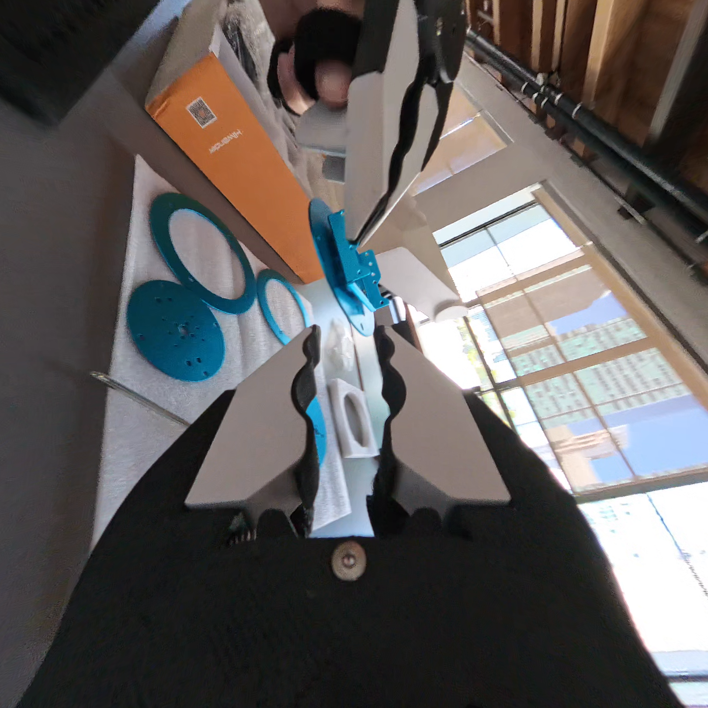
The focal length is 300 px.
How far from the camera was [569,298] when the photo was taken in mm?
3492

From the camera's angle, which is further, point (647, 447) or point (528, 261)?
point (528, 261)

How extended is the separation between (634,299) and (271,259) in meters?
4.051

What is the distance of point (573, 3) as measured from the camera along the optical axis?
118.50 inches

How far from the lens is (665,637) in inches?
88.39

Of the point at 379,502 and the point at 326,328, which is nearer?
the point at 379,502

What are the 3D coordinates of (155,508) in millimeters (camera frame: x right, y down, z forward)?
(-41, 32, 62)

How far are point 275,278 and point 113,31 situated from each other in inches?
9.66

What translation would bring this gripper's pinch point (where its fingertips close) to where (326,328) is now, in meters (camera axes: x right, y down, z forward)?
(-0.047, -0.032, 0.376)

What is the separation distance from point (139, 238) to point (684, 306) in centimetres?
407.6

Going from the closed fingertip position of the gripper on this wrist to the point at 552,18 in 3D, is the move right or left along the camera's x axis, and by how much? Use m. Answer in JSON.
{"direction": "right", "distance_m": 2.336}

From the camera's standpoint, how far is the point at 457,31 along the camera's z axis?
16.5cm

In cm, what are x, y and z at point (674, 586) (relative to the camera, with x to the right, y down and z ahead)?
(250.2, 181.9, 232.1)

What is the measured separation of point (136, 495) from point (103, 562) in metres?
0.013

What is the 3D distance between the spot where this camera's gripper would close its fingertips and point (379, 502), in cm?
38.7

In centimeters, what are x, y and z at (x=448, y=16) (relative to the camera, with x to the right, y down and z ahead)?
(4.8, -17.2, 15.2)

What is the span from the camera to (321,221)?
0.145 m

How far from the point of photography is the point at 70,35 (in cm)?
20.5

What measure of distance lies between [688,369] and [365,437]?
3.758 meters

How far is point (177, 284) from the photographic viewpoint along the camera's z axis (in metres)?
0.235

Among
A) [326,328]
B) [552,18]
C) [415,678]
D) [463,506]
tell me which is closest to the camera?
[415,678]

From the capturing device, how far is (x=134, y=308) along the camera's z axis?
0.636 feet

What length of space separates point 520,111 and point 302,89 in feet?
20.640

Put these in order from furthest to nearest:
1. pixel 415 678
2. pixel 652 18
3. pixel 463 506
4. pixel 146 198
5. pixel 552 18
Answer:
1. pixel 552 18
2. pixel 652 18
3. pixel 146 198
4. pixel 463 506
5. pixel 415 678

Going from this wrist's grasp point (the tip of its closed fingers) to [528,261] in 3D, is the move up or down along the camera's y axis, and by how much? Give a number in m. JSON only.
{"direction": "up", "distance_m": 1.206}

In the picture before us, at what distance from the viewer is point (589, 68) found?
305.2cm

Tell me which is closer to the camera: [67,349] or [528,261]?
[67,349]
